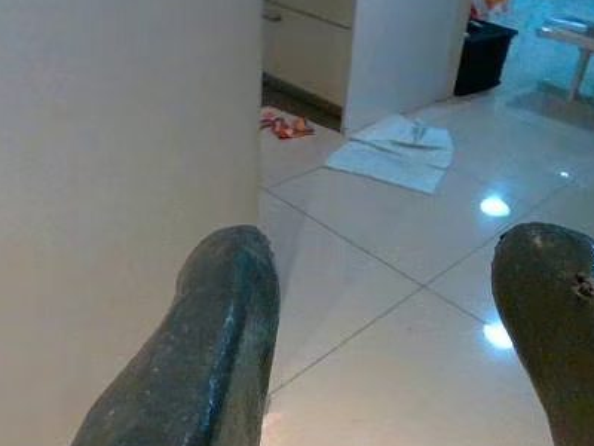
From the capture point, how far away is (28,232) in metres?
0.60

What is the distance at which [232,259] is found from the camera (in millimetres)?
86

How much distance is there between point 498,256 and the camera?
102 mm

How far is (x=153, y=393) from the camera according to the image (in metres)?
0.06

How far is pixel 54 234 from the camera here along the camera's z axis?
0.62 metres

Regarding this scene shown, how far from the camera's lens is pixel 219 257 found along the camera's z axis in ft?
0.28

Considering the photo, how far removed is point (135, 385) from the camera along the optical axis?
2.58 inches

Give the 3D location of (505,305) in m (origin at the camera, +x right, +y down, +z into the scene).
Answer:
(0.034, 0.013, 0.096)

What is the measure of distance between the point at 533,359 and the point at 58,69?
1.770ft

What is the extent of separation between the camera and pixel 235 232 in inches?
3.75

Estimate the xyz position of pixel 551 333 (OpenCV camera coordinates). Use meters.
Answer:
(0.035, 0.015, 0.079)

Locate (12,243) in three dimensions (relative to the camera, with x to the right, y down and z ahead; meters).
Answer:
(-0.264, 0.019, 0.591)

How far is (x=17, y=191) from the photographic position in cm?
57.1
